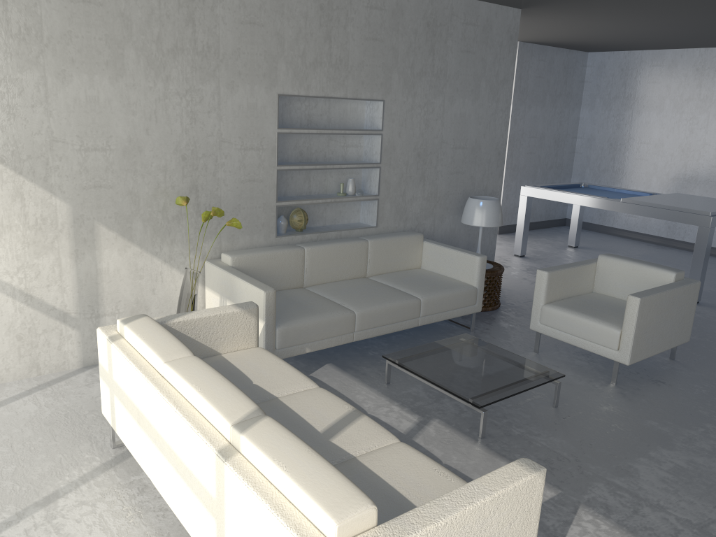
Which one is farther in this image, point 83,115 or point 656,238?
point 656,238

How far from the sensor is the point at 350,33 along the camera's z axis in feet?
14.4

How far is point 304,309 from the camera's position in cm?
386

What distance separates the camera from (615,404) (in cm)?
364

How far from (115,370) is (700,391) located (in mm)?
3420

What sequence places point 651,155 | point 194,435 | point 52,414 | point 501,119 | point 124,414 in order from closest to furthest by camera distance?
point 194,435 < point 124,414 < point 52,414 < point 501,119 < point 651,155

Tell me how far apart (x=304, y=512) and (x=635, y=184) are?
8110mm

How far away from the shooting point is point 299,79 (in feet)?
13.9

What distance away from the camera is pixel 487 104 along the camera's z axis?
543cm

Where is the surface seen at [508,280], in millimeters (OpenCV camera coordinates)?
(1512, 116, 6224)

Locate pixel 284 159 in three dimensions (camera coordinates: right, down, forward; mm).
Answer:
(-542, -799, 4559)

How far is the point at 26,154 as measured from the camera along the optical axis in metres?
3.34

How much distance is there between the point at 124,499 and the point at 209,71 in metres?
2.52

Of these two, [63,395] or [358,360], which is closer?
[63,395]

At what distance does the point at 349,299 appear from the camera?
4.12m

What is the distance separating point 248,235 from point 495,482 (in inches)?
113

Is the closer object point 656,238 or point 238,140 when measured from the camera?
point 238,140

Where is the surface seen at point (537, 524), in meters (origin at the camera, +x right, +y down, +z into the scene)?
(0.56, 0.79, 1.93)

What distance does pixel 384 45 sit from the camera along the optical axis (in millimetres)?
4606

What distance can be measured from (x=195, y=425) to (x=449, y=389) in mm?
1631

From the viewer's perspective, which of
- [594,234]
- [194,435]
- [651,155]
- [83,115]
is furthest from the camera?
[594,234]

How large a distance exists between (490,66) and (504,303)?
2060 mm

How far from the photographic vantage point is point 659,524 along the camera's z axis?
8.47ft
